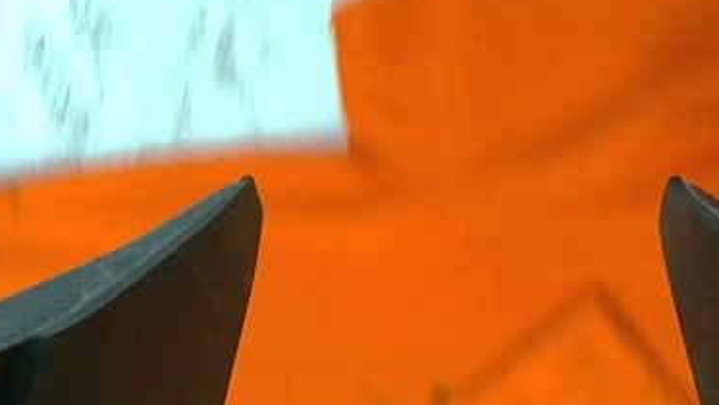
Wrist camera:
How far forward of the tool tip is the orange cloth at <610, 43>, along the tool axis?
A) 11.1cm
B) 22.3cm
A)
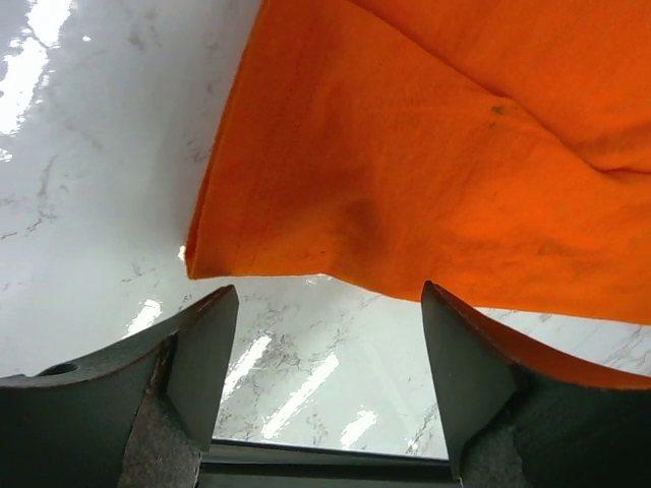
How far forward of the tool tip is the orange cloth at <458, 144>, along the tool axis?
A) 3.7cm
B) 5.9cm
B)
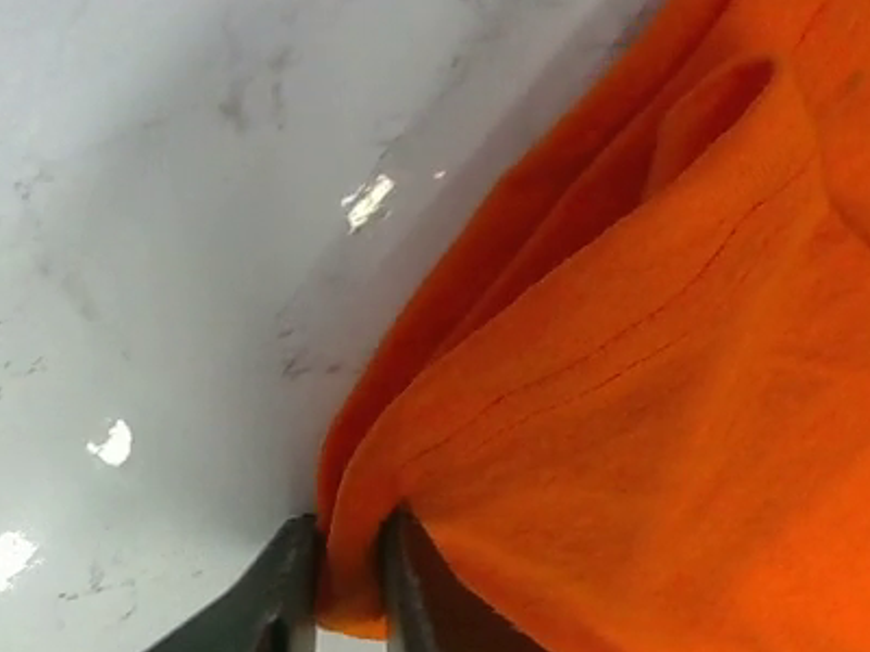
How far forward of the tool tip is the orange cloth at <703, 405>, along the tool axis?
1.8cm
